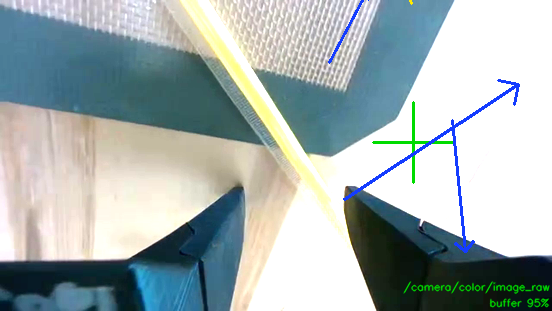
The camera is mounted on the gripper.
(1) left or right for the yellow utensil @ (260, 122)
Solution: left
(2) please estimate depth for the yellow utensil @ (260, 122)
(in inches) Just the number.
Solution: 3.7
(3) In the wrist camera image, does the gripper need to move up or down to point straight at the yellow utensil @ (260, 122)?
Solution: up
